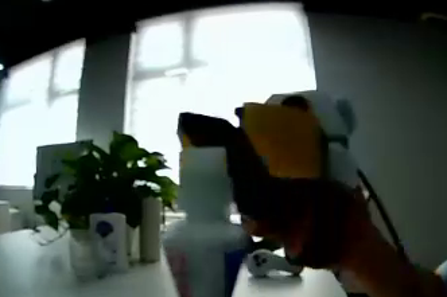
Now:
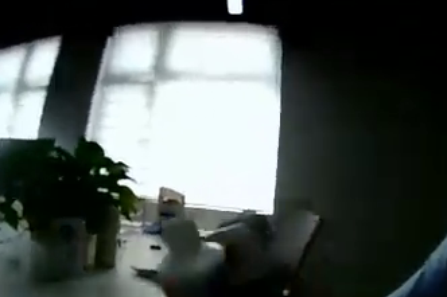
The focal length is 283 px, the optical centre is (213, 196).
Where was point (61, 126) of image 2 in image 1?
[98, 127]
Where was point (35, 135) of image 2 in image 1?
[73, 138]
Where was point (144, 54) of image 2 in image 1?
[172, 46]
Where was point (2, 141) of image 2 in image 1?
[39, 149]
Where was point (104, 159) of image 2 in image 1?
[139, 150]
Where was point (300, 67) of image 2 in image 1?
[330, 39]
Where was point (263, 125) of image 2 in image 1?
hidden
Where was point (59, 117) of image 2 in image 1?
[95, 118]
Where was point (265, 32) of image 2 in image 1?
[290, 9]
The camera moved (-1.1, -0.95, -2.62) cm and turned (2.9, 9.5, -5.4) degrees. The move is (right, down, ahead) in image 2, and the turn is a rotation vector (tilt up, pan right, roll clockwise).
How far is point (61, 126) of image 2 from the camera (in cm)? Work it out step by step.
Same point in image 1: (98, 127)
Lens distortion: too large to triangulate
Estimated depth ≈ 255.8 cm
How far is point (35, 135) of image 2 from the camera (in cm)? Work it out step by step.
Same point in image 1: (73, 138)
Lens distortion: too large to triangulate
Estimated depth ≈ 260.7 cm
